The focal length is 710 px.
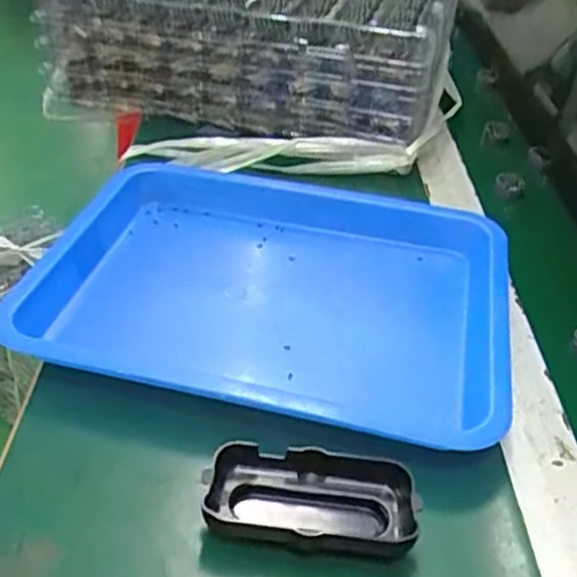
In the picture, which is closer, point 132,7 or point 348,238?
point 348,238

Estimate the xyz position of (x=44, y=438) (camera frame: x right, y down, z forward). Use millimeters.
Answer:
(-146, 89, 415)

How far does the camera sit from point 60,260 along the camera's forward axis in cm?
49.9

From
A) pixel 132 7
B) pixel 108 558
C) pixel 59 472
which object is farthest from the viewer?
pixel 132 7

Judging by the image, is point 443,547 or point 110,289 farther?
point 110,289

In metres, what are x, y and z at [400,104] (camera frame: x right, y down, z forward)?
(0.110, -0.180, 0.707)

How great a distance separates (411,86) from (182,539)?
48.7 cm

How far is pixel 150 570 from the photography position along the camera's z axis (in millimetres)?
353

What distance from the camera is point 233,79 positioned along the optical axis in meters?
0.744

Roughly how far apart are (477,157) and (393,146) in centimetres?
20.0

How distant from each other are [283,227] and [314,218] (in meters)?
0.029

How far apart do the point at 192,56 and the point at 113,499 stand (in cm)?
51.3

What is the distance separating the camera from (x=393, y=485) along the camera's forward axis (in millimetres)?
386

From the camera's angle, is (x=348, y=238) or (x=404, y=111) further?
(x=404, y=111)

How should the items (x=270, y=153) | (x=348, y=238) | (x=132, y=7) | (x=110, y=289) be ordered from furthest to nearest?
(x=132, y=7), (x=270, y=153), (x=348, y=238), (x=110, y=289)

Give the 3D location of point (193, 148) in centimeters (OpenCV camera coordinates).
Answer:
(-9.6, -14.1, 71.4)

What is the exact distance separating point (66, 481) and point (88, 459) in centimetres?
2.0

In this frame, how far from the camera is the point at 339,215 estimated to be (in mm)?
625

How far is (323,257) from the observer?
0.592m

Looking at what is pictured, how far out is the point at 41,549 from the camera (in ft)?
1.162

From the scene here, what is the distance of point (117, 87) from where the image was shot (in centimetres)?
77.8

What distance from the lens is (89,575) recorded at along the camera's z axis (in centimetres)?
34.7

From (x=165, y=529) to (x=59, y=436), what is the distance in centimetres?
9.5
